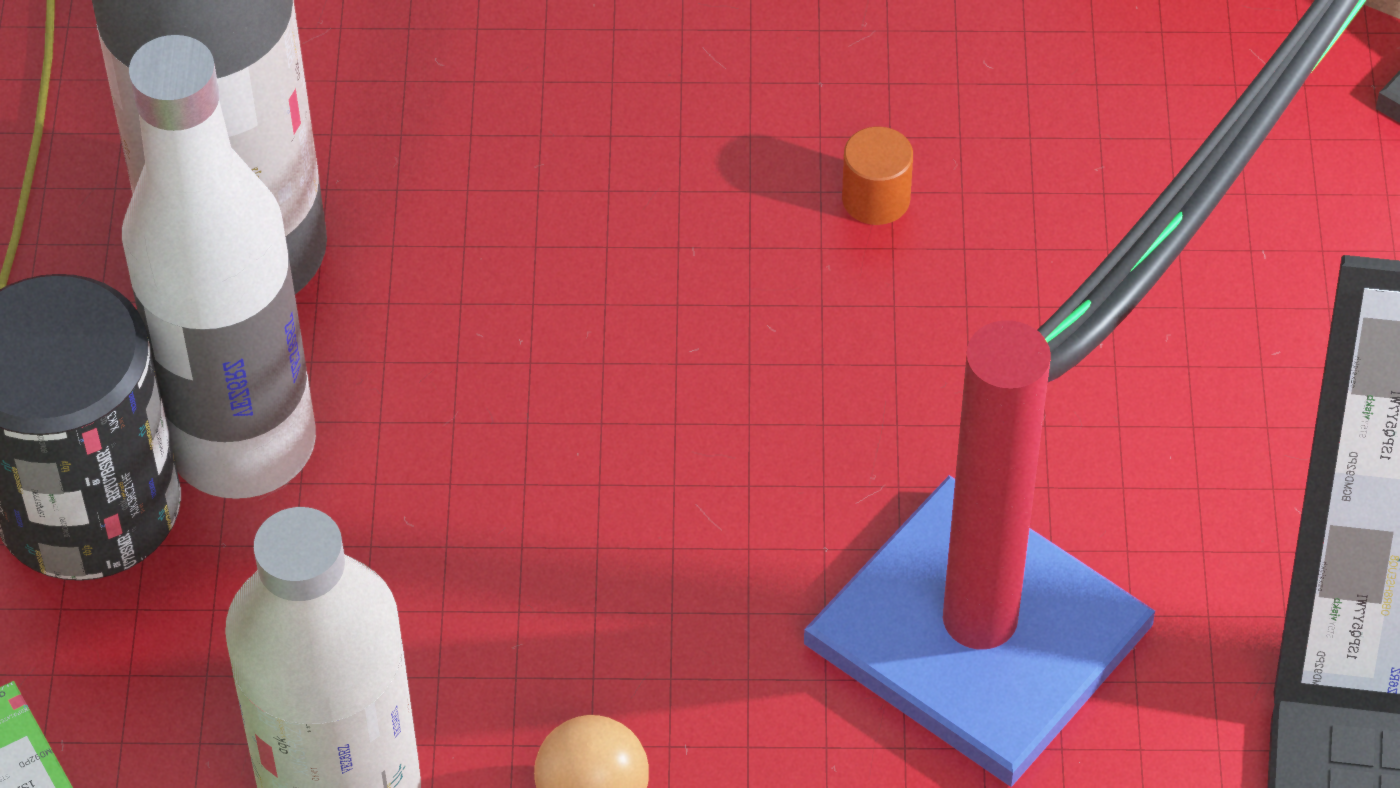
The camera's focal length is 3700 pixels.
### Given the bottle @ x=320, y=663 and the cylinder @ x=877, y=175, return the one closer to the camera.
bottle

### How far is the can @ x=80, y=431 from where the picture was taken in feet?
4.5

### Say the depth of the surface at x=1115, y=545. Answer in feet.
4.8

